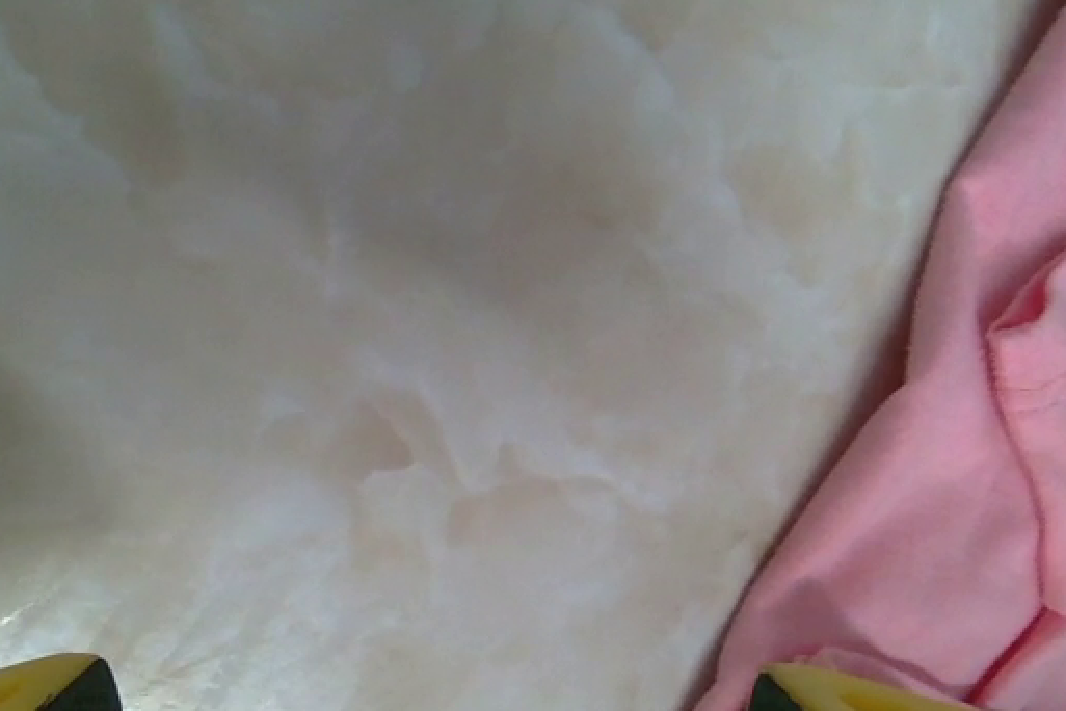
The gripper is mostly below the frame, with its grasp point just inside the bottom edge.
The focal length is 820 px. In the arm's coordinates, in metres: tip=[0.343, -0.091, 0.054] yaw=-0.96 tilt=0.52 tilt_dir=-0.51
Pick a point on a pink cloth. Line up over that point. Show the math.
Pink cloth: pixel (940, 570)
Spot straight below the gripper: (313, 564)
Offset right in the image ≈ 0.150 m
Offset up in the image ≈ -0.028 m
Image right, in the arm's axes = (cos(yaw), sin(yaw)) = (cos(-0.96), sin(-0.96)) = (0.574, -0.819)
Image up, in the arm's axes = (-sin(yaw), cos(yaw)) = (0.819, 0.574)
Move = offset right * image right + offset up * image up = 0.150 * (0.574, -0.819) + (-0.028) * (0.819, 0.574) = (0.063, -0.139) m
Goal = tip + move = (0.343, -0.091) + (0.063, -0.139) = (0.406, -0.230) m
Distance to move = sqrt(0.063^2 + (-0.139)^2) = 0.153 m
Lined up to begin with (within 0.02 m)? 0.153 >= 0.02, so no
